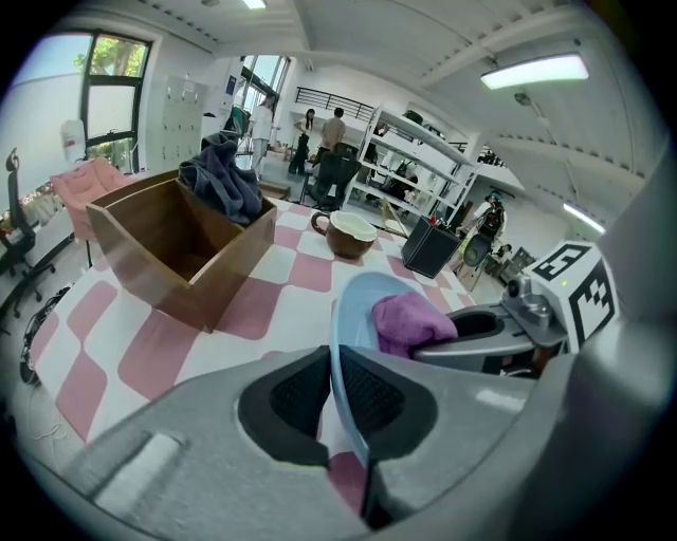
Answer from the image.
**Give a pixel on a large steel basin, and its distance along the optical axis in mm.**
I don't see any large steel basin in this image.

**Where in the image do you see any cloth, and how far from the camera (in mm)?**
(410, 319), 130 mm

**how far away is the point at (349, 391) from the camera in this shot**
Depth: 89 mm.

